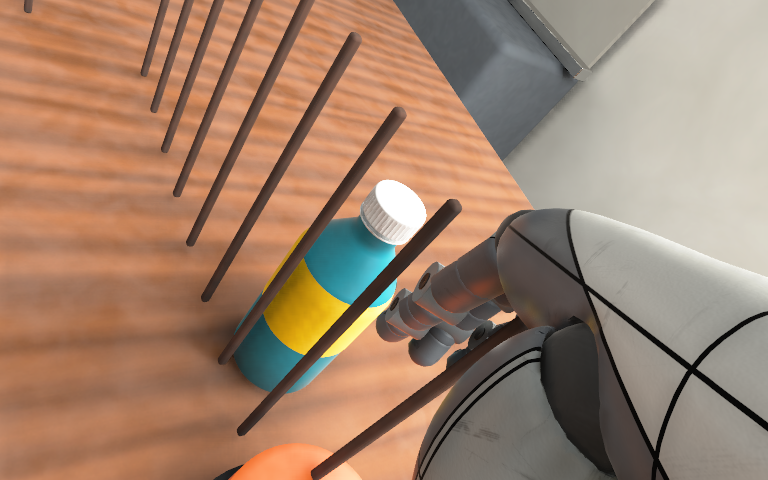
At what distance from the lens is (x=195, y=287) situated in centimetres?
39.1

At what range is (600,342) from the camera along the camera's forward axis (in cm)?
7.8

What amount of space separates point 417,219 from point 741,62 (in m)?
1.545

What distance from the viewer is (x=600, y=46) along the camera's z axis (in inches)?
65.25

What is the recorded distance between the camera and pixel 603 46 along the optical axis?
1650 mm

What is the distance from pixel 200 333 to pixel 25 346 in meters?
0.104

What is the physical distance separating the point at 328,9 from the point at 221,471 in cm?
74.0

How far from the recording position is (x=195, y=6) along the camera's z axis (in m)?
0.634

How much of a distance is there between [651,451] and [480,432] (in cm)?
2.8

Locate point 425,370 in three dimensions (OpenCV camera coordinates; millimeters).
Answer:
(38, 118, 465)

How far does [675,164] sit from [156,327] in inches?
62.28

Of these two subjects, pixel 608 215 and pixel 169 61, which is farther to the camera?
pixel 608 215

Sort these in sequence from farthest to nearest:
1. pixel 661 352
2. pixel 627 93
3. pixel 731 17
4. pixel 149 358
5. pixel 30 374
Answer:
pixel 627 93, pixel 731 17, pixel 149 358, pixel 30 374, pixel 661 352

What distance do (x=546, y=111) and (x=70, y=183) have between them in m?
1.593

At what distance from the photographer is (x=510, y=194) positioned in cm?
78.0

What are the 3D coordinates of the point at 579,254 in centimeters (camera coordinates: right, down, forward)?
(3.7, 0.3, 9.7)

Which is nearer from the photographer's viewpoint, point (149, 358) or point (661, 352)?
point (661, 352)

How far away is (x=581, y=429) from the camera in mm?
77

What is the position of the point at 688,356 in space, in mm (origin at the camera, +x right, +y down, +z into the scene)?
(38, 14, 63)

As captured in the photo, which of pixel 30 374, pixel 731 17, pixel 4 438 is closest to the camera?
pixel 4 438

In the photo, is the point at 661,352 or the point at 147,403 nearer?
the point at 661,352

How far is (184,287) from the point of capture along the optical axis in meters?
0.386

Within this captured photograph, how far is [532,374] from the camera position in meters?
0.082
